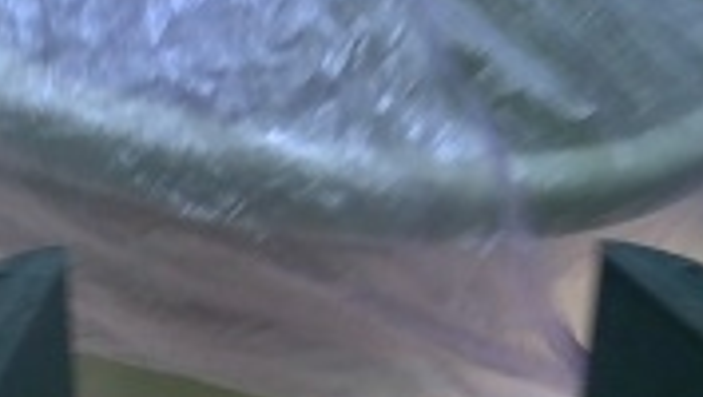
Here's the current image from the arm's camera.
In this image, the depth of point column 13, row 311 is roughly 77 mm.
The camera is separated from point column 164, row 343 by 133 mm.
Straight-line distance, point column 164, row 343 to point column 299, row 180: 35 mm.
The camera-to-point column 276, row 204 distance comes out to 122 mm.
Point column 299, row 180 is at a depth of 121 mm.
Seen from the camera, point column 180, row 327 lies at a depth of 133 mm.
